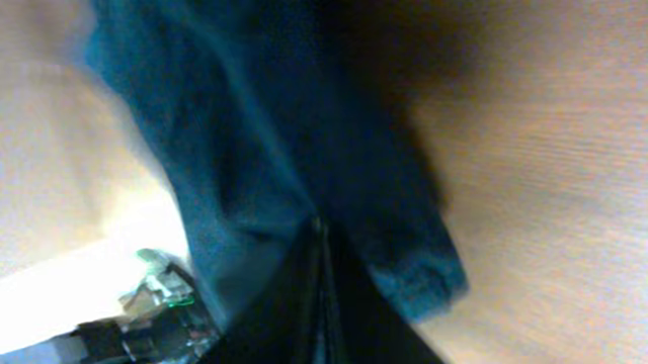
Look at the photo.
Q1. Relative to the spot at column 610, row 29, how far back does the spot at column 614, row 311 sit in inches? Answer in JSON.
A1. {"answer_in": 0.9}

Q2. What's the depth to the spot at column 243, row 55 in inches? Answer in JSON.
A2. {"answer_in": 5.8}

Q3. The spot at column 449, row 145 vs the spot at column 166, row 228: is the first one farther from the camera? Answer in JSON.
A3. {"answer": false}

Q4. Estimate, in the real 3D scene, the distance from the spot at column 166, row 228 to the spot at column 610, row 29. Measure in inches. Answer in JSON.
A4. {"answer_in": 19.1}

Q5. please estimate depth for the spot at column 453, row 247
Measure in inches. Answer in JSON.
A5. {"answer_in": 5.9}

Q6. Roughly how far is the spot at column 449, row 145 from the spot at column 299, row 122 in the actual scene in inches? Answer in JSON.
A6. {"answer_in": 2.7}

